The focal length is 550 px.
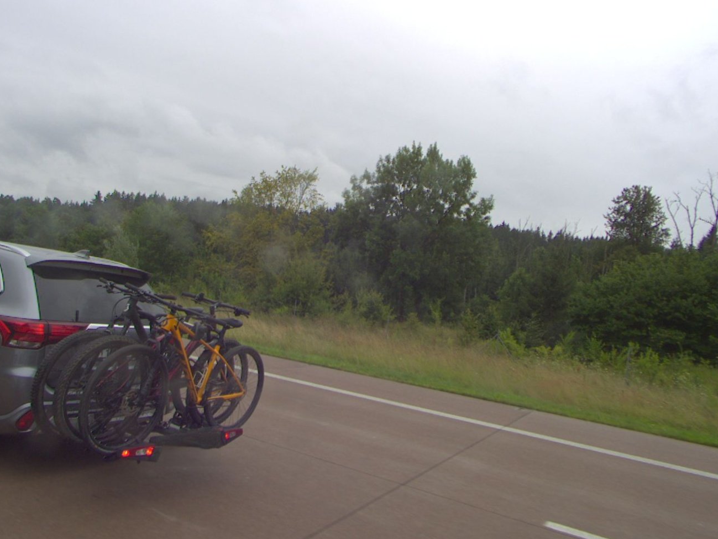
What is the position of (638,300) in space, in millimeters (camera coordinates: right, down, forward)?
(15892, 1723, 32440)

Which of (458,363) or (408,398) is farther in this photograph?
(458,363)

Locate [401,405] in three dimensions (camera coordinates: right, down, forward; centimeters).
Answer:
(70, 220, 917)

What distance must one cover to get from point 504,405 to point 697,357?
2613cm

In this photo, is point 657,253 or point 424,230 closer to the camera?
point 657,253

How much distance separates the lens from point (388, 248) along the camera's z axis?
1688 inches

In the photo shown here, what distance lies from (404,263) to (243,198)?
17119mm

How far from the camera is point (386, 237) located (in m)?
39.1

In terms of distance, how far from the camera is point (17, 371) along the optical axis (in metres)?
3.37

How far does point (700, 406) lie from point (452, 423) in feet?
32.8

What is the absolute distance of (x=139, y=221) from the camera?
44686 millimetres

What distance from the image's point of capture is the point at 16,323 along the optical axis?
3457mm

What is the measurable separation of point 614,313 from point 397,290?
1418 centimetres

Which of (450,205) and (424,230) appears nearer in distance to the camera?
(450,205)

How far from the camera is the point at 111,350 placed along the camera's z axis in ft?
10.2

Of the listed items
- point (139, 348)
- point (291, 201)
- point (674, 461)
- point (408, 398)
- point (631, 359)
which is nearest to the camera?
point (139, 348)

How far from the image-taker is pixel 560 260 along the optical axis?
45860 millimetres

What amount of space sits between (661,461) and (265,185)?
43.0 m

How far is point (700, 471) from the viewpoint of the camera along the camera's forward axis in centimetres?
728

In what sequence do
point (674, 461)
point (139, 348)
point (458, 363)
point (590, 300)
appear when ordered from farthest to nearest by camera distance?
point (590, 300), point (458, 363), point (674, 461), point (139, 348)

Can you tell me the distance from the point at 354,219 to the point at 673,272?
2104 centimetres

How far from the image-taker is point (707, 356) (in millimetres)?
32088

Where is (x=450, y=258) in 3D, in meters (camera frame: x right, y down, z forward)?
(6.74, -0.79, 41.52)
